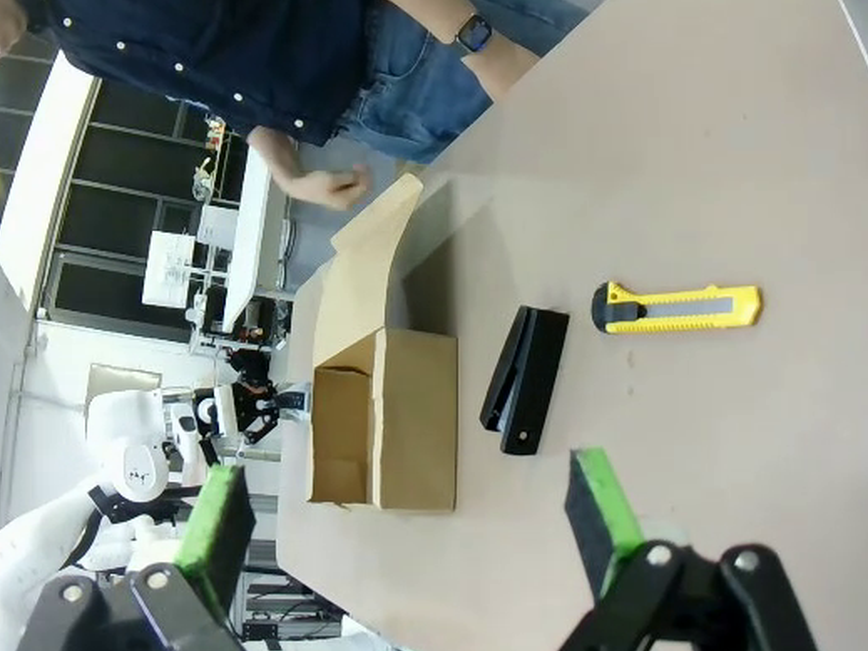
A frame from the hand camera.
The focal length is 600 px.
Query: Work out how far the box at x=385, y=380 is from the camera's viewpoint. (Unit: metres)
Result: 0.590 m
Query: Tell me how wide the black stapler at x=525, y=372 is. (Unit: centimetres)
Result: 5.0 cm
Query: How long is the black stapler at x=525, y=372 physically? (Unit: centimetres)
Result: 11.9 cm
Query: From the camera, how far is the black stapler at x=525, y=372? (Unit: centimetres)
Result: 46.6 cm
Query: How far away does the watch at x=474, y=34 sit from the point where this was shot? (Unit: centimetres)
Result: 68.7 cm
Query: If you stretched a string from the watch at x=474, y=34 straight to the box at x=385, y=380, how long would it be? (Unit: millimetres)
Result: 430 mm
